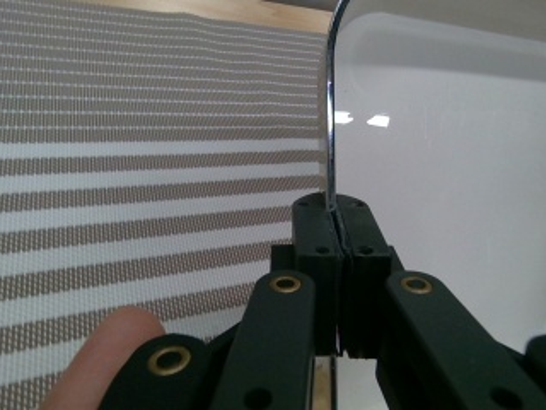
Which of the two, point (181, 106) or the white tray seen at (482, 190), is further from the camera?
The more distant is point (181, 106).
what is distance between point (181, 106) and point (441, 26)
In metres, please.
approx 0.169 metres
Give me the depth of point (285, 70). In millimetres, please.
Roughly 319 millimetres from the viewpoint.
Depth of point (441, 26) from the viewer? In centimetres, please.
It's 15.7 centimetres away.
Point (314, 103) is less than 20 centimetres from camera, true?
No.
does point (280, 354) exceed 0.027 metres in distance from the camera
Yes.
